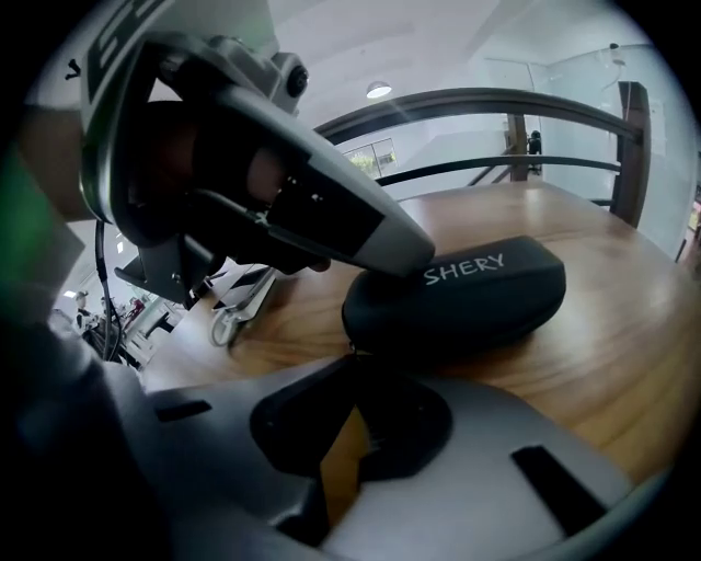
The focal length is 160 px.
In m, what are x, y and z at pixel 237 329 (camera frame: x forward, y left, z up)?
(0.199, 0.162, -0.075)

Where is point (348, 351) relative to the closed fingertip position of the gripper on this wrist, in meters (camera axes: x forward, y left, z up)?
(0.018, -0.004, -0.007)

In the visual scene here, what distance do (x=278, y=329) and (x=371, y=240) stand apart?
15.7 cm

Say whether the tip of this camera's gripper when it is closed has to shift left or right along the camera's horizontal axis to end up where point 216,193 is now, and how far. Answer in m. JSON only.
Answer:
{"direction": "left", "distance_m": 0.052}

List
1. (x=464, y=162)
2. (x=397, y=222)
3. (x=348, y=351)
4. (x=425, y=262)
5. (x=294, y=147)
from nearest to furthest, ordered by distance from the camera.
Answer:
(x=294, y=147)
(x=397, y=222)
(x=425, y=262)
(x=348, y=351)
(x=464, y=162)

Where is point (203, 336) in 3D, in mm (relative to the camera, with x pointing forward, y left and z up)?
(214, 252, -104)

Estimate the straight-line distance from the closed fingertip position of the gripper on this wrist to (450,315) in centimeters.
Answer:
7.3

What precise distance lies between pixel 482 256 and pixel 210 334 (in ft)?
0.89

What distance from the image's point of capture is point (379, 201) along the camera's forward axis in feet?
0.20

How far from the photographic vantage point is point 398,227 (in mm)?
70

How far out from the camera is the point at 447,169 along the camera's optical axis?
0.44m

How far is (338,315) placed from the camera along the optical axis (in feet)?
0.53

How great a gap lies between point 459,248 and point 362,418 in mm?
197

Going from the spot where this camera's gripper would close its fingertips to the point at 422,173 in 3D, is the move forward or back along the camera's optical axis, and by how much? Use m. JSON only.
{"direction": "forward", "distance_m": 0.362}

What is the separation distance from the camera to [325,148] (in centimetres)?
5.0

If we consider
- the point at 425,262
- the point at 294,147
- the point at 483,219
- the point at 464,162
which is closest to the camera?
the point at 294,147

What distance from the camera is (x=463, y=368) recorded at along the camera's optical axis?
84 millimetres

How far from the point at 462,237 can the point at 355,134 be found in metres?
0.47

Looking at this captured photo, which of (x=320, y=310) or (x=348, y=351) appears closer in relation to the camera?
(x=348, y=351)

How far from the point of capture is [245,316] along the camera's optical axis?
19.6cm

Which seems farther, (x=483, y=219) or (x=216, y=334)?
(x=483, y=219)

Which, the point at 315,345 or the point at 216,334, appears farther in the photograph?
the point at 216,334

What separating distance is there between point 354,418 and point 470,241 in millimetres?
220

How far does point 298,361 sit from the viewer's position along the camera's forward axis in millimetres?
132

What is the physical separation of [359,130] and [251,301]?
1.793 feet

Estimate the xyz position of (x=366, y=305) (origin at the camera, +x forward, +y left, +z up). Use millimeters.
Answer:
(95, -8, -17)

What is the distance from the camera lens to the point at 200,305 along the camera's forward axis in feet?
1.11
